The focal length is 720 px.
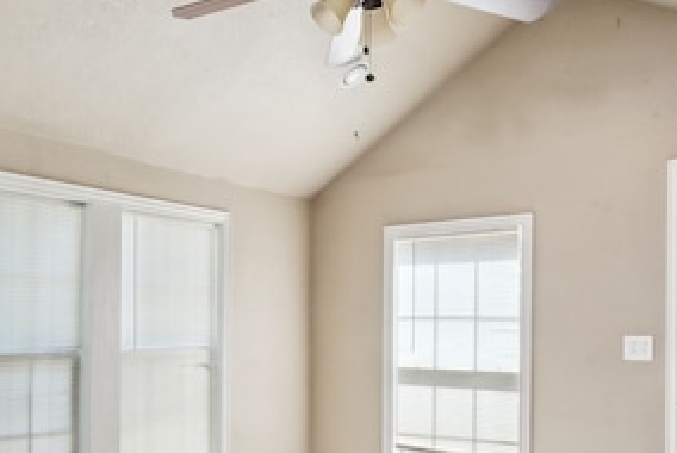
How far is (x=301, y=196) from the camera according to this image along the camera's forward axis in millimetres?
4990

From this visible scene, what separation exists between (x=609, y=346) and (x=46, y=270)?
2.93m

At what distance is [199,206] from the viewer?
4152 mm

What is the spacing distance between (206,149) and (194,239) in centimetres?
56

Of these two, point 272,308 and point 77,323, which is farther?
point 272,308

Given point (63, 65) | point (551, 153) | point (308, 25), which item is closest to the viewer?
point (63, 65)

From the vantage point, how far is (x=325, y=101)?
13.5ft

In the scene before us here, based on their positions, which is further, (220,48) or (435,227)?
(435,227)

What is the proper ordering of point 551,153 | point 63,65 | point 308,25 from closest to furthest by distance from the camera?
point 63,65 < point 308,25 < point 551,153

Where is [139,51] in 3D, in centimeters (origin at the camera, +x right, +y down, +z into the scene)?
(-86, -74, 309)

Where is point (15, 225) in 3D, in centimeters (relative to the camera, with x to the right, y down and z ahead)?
(-148, -1, 312)

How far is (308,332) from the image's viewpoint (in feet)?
16.4

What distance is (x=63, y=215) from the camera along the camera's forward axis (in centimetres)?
334

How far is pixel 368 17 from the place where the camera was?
86.2 inches

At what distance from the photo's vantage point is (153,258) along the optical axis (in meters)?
3.89

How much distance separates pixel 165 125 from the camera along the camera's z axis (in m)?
3.61

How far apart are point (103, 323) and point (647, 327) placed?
9.12ft

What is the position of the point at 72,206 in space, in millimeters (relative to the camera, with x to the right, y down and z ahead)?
(-1310, -100, 3404)

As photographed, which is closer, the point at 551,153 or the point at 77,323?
the point at 77,323

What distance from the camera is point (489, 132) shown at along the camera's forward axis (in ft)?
14.6

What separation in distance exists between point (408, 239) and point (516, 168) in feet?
2.50

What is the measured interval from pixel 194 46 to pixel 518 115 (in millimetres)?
2006

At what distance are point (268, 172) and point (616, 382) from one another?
7.53 ft
